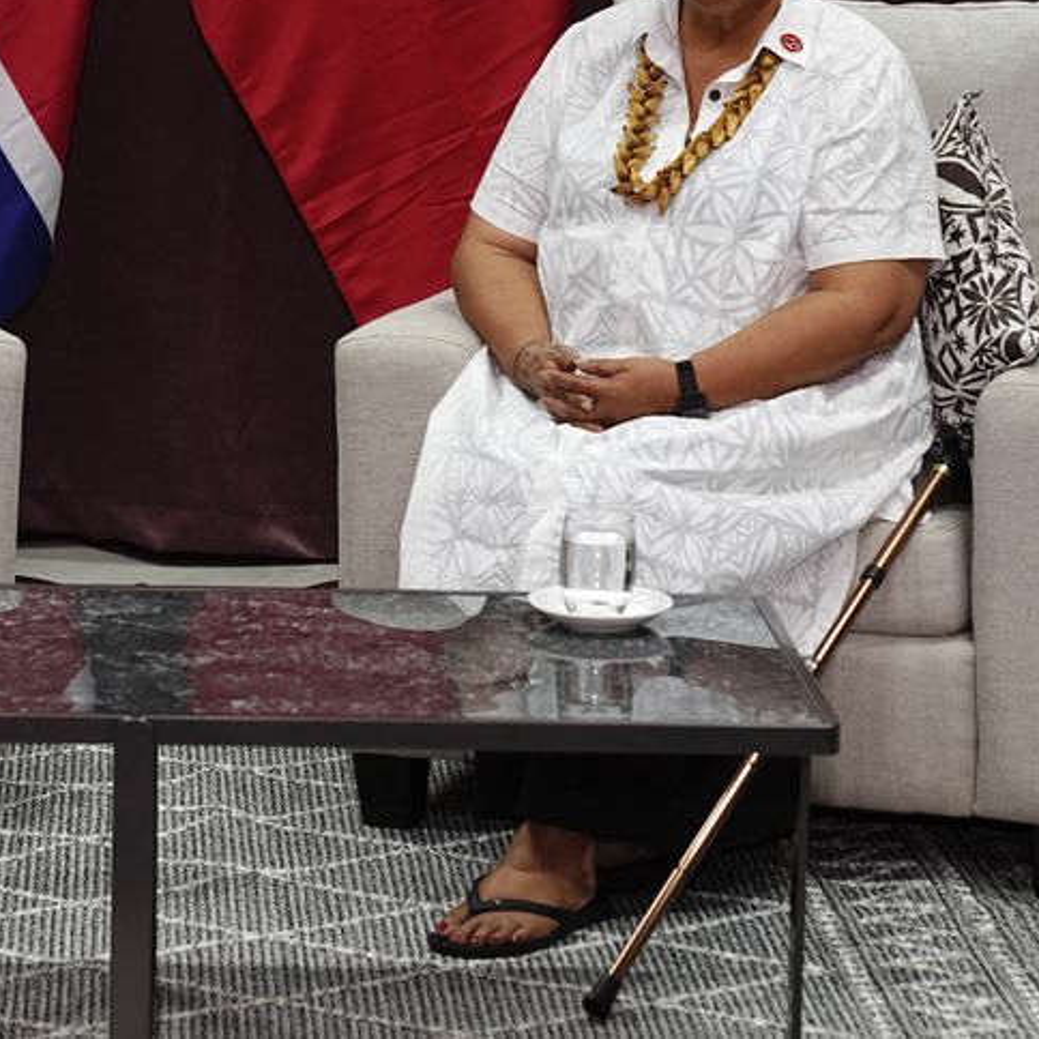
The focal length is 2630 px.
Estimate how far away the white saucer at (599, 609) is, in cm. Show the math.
Edge pixels: (525, 601), (673, 603)
Physical size ≈ 13.5 cm
Size in pixels = √((673 - 525)² + (603 - 601)²) = 148 px
Distance = focal length · physical size / size in pixels = 2630 · 13.5 / 148 = 239.9 cm
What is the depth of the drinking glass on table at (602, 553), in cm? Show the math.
Edge pixels: (595, 501), (595, 592)
Physical size ≈ 8.4 cm
Size in pixels = 592 - 501 = 91 px
Distance = focal length · physical size / size in pixels = 2630 · 8.4 / 91 = 242.8 cm
